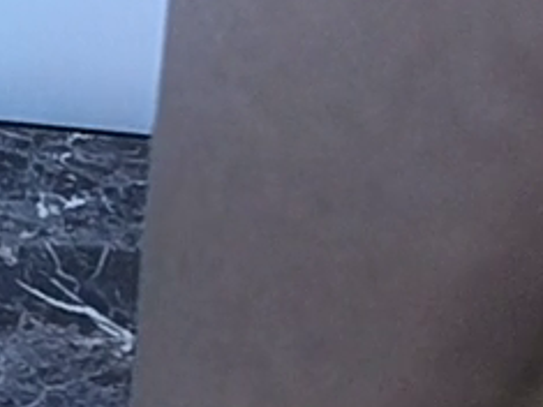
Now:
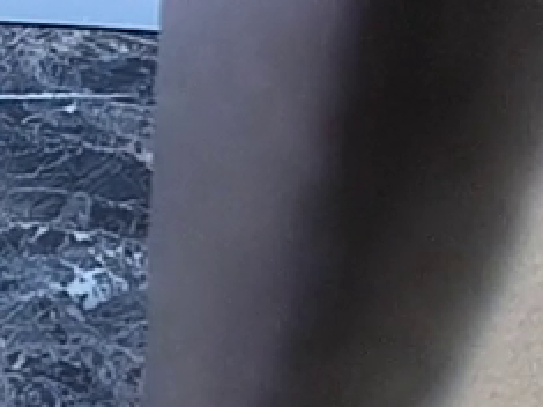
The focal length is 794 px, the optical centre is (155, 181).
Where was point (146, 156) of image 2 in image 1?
[6, 248]
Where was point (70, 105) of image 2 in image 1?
out of view
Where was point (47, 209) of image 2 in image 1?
out of view
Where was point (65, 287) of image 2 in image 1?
out of view
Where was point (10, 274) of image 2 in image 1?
out of view
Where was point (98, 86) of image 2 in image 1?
out of view
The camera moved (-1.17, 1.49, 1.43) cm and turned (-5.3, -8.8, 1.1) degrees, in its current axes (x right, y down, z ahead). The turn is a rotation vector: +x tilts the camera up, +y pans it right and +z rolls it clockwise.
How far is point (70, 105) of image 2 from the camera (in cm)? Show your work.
Match in image 1: out of view, so can't triangulate
Depth by eye ≈ 52.2 cm
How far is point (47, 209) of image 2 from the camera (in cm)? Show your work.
Match in image 1: out of view, so can't triangulate
Depth by eye ≈ 44.9 cm
